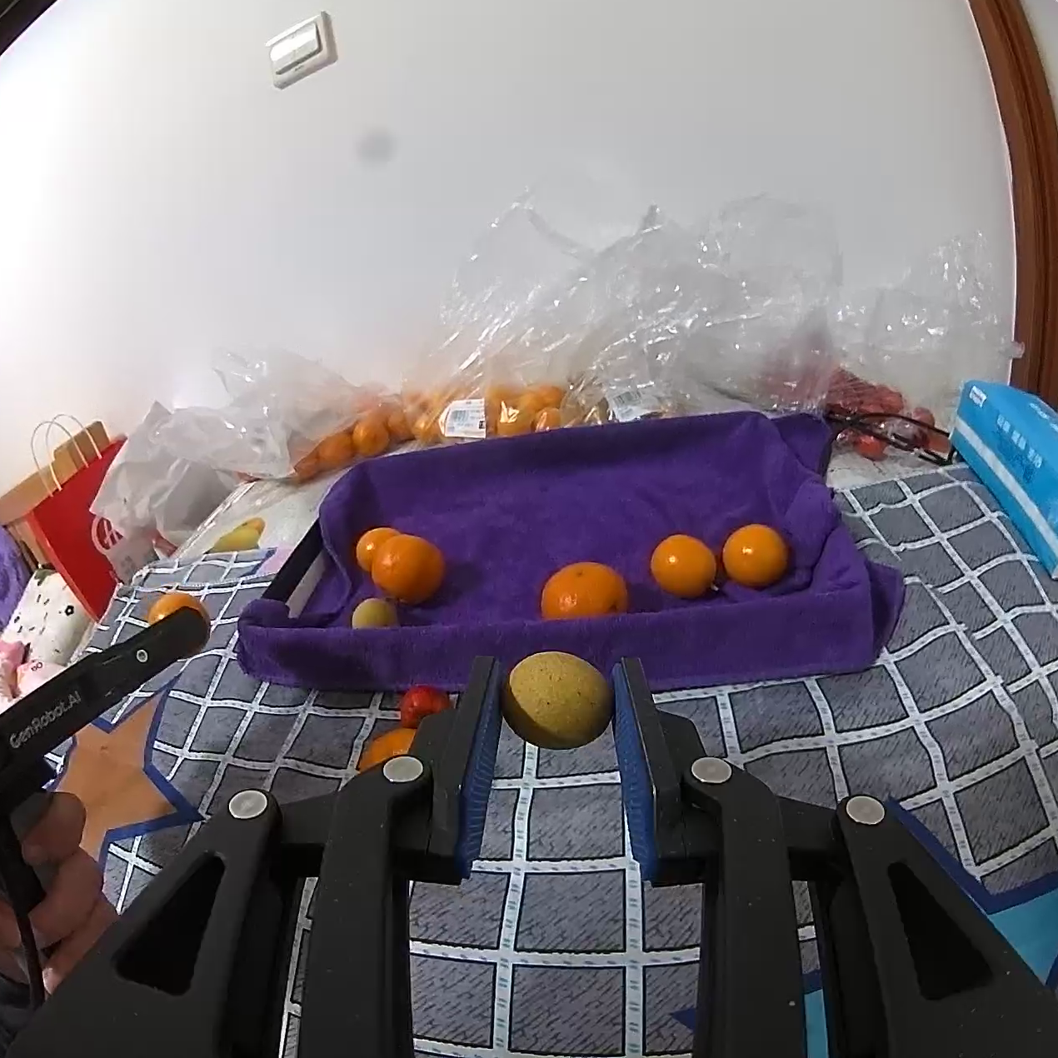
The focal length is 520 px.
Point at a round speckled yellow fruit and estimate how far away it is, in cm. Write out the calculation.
Pixel: (556, 698)
Endpoints: (557, 651), (557, 750)
Span in pixels = 750 - 651 = 99 px
True span: about 2.2 cm
Distance from the camera = focal length * true span / span in pixels = 520 * 2.2 / 99 = 11.6 cm
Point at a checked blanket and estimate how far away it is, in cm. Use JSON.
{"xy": [965, 684], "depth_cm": 16.9}
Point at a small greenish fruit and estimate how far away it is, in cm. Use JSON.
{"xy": [373, 615], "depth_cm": 25.9}
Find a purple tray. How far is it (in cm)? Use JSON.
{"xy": [590, 492], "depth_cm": 36.5}
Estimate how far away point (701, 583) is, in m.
0.250
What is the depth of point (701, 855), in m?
0.062
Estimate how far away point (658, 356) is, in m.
0.381
